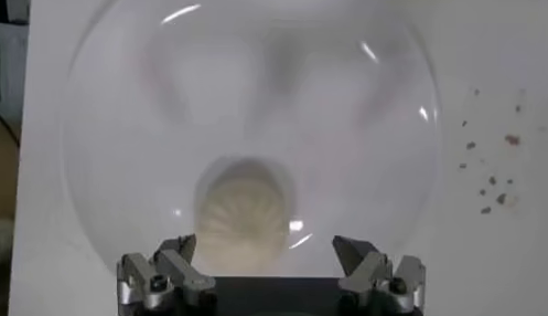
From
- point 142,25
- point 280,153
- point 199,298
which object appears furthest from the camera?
point 280,153

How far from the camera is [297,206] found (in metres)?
0.326

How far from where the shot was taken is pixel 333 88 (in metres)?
0.319

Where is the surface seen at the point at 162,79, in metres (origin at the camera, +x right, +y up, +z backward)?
(-0.092, 0.065, -0.294)

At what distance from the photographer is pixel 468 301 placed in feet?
1.175

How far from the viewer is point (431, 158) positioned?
1.059 feet

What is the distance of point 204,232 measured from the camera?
0.285 meters

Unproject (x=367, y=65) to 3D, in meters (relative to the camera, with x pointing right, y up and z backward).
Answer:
(0.079, 0.078, -0.317)

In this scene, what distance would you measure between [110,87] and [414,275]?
248mm

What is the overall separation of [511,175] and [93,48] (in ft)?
1.256

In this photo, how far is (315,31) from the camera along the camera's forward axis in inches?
12.19

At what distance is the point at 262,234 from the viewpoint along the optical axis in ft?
0.972

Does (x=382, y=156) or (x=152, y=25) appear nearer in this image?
(x=152, y=25)

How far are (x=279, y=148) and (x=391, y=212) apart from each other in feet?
0.372

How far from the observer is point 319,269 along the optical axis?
32.8 centimetres

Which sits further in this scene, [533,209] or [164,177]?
[533,209]

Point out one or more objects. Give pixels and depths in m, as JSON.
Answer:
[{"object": "white plate", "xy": [136, 96], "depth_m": 0.289}]

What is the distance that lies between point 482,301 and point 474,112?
179mm
